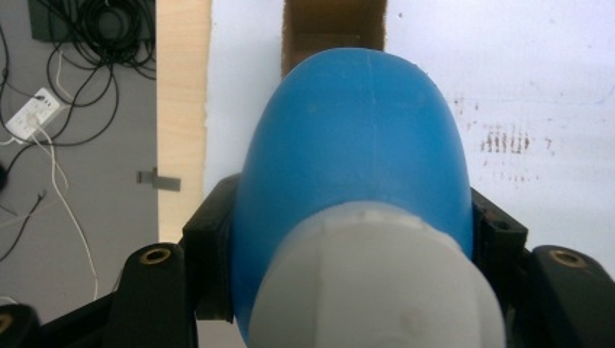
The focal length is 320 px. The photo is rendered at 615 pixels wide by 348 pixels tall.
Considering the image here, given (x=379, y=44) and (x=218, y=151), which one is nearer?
(x=379, y=44)

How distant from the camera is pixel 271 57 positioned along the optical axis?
47.3cm

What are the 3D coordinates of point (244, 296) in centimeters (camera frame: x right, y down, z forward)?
(-1.5, 2.9, 7.5)

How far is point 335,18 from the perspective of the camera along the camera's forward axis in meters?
0.396

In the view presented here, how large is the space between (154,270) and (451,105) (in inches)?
19.21

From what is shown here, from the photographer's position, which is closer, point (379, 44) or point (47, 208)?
point (379, 44)

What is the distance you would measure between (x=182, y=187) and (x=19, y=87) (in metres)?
1.125

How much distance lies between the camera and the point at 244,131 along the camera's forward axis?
19.08 inches

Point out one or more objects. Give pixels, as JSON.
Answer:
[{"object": "white cap", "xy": [376, 283]}, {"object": "bottle", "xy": [354, 152]}]

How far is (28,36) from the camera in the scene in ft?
3.684

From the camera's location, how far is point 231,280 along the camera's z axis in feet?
0.254

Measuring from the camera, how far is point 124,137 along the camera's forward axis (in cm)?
116.4

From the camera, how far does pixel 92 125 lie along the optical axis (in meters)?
1.164

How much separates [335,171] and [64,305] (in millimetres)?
1609

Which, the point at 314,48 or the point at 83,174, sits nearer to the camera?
the point at 314,48

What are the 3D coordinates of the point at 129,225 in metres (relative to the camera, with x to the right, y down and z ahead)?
(-0.681, 0.195, 1.198)

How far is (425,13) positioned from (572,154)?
30.7 cm

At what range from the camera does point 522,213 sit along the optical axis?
48.5 centimetres
